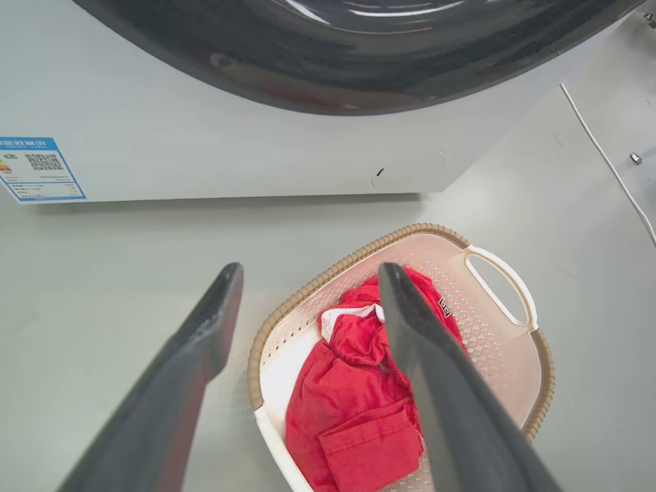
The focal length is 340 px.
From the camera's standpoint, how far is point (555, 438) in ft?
1.659

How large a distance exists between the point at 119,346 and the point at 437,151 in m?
0.474

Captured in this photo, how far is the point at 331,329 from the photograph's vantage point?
0.401 metres

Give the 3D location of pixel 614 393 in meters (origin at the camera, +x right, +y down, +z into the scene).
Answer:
(0.504, 0.260, 0.599)

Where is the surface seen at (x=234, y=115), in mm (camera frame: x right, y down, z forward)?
(-90, -127, 336)

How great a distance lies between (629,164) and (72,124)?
136.9cm

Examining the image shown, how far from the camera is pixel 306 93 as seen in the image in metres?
0.284

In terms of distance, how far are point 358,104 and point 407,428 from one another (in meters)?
0.318

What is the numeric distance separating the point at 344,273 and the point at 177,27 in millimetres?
269

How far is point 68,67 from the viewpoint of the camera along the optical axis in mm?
252

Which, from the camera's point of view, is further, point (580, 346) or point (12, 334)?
point (580, 346)

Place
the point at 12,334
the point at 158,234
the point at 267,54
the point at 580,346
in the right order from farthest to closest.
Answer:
the point at 580,346, the point at 158,234, the point at 12,334, the point at 267,54

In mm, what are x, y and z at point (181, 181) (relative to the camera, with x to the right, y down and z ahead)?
(-177, -78, 413)

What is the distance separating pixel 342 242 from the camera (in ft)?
1.867

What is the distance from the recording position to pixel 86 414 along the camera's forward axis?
0.337 meters

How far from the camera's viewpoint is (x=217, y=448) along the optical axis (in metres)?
0.360

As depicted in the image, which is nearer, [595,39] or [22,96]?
[22,96]

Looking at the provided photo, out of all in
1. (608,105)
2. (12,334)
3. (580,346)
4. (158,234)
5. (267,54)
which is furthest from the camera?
(608,105)

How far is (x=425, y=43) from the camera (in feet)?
0.934

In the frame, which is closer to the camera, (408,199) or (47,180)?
(47,180)

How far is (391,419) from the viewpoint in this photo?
347 mm

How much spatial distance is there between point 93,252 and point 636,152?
1494 millimetres

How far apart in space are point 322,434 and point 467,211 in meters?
0.550
